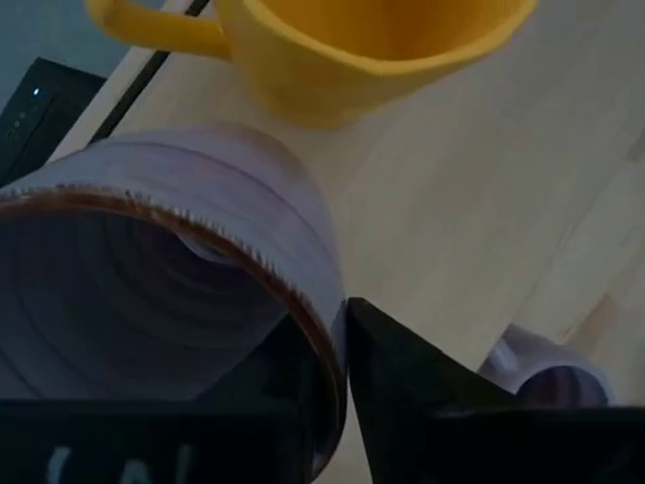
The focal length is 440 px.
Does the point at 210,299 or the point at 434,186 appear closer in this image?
the point at 210,299

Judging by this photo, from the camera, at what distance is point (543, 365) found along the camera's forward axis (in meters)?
0.259

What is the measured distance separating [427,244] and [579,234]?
24.6 centimetres

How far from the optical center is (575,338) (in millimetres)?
379

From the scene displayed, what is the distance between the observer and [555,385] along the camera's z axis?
1.000 ft

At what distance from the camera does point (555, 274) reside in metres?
0.373

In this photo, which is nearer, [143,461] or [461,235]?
[143,461]

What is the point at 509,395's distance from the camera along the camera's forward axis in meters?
0.064

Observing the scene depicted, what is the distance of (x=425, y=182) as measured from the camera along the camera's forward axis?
19.5 cm

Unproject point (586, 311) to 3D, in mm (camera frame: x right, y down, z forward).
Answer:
(225, 59, 380)

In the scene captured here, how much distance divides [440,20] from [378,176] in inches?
2.58

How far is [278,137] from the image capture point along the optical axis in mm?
182

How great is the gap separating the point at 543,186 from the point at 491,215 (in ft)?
0.096

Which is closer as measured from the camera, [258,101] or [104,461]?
[104,461]

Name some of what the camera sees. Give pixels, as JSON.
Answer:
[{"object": "orange mug", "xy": [331, 78]}]

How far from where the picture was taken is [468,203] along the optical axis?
0.654 feet

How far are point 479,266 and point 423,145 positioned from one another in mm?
60

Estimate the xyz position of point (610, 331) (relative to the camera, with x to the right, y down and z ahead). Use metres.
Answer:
(0.248, 0.077, 0.385)
